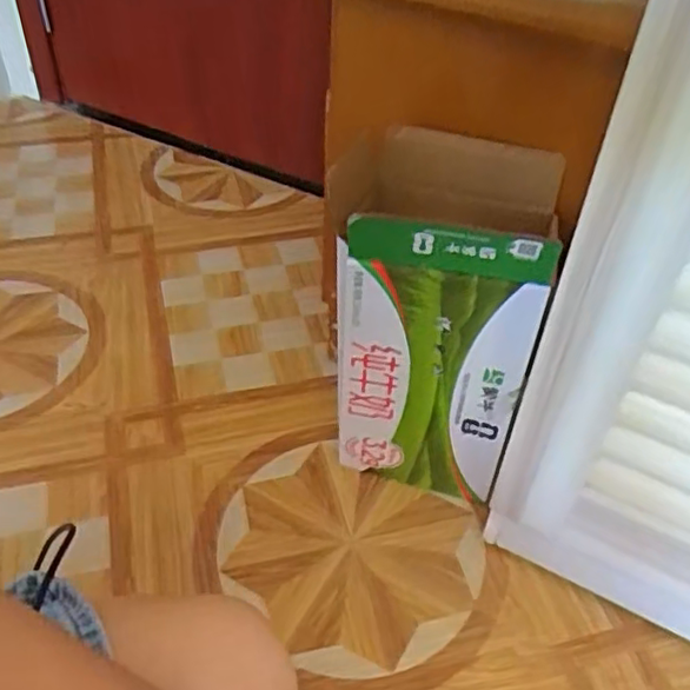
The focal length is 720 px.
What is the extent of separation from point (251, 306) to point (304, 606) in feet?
1.660

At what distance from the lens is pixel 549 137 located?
826 mm

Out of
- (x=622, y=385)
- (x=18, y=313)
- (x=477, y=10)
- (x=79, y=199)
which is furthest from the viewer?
(x=79, y=199)

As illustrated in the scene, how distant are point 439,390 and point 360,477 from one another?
0.632ft

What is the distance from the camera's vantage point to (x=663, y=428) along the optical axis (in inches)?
22.98

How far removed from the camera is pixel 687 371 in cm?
54.5

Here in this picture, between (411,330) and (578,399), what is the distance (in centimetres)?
17.3

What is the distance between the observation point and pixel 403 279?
65.6 cm

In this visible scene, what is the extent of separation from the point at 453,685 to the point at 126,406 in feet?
1.759

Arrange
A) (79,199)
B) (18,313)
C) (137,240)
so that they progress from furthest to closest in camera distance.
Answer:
(79,199) > (137,240) > (18,313)

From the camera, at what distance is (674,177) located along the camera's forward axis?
46.0cm

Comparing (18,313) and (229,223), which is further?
(229,223)

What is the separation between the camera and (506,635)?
74.1cm

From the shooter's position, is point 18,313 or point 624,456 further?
point 18,313

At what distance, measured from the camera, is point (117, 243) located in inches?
50.02

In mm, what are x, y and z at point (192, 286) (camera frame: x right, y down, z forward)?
(-249, -95, 1174)

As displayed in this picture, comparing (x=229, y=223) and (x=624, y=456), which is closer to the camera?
(x=624, y=456)

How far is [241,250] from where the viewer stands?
50.16 inches

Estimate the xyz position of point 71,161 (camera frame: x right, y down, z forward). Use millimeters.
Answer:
(-567, -379, 1491)

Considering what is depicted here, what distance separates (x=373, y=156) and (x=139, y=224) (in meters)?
0.743

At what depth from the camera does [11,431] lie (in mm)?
914

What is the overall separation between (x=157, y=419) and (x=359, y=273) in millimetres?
418

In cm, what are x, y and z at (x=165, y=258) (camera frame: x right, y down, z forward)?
(-30.9, -14.9, 124.1)
